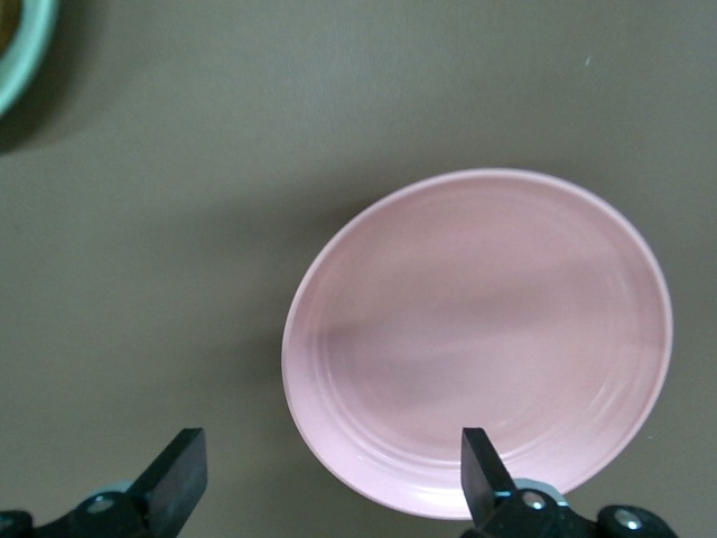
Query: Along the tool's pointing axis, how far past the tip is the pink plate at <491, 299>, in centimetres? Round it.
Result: 7 centimetres
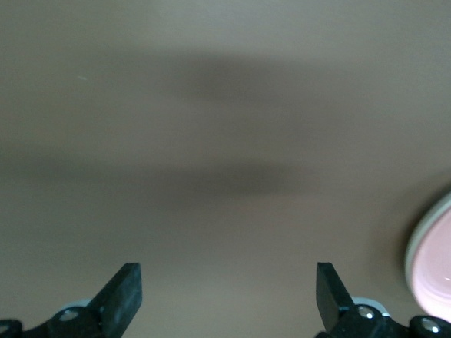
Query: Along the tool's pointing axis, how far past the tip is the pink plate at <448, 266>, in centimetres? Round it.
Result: 17 centimetres
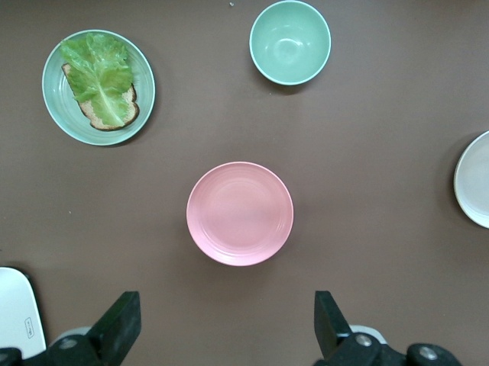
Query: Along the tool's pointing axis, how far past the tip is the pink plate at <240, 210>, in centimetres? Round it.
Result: 40 centimetres
